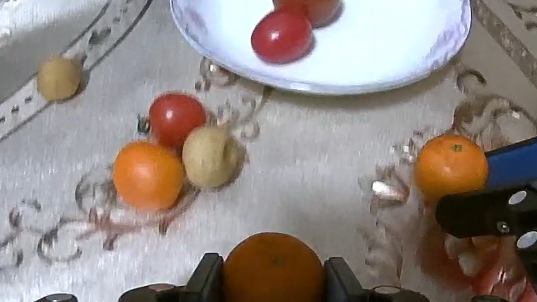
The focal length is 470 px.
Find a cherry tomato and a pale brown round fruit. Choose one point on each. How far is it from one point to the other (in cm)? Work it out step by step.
Cherry tomato: pixel (177, 118), depth: about 22.1 cm
Pale brown round fruit: pixel (210, 156), depth: about 21.0 cm
Difference in the image plane: about 2.5 cm
Depth difference = 22.1 - 21.0 = 1.1 cm
Total distance = sqrt(difference in the image plane^2 + depth difference^2) = sqrt(2.5^2 + 1.1^2) = 2.7 cm
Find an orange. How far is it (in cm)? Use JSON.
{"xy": [273, 282], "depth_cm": 13.4}
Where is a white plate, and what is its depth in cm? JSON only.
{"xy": [395, 61], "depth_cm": 26.4}
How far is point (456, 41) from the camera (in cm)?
23.7
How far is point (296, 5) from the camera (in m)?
0.261
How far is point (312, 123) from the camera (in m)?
0.247
